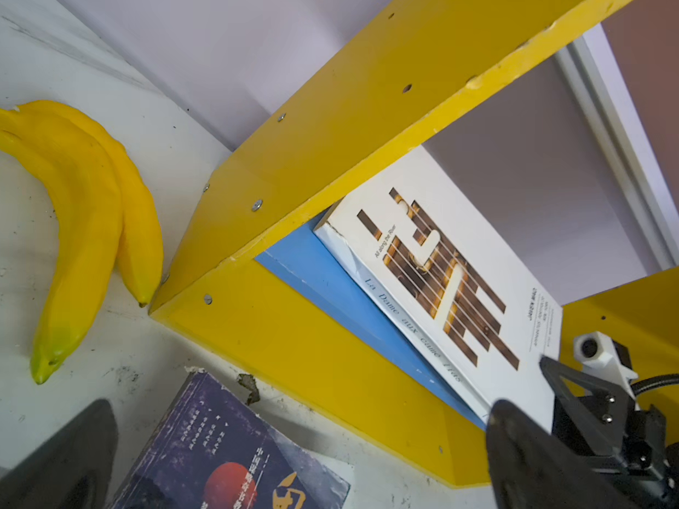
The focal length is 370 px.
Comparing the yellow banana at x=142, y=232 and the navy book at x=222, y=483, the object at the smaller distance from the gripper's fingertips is the navy book.
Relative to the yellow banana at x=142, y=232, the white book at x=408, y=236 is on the right in the image.
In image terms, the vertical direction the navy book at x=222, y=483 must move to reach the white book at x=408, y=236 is up.
